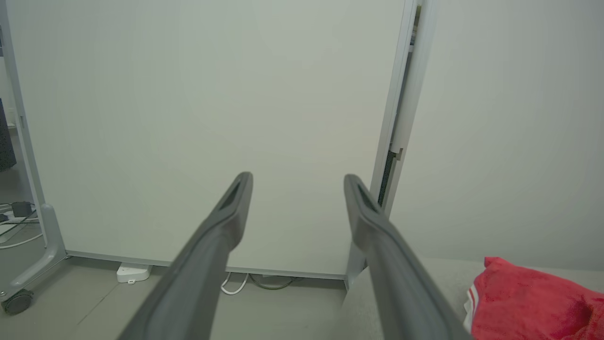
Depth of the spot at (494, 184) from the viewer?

63 centimetres.

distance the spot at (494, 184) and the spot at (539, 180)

13 centimetres.

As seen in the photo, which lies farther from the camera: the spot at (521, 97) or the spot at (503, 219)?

The spot at (503, 219).

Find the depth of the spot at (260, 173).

62 centimetres.

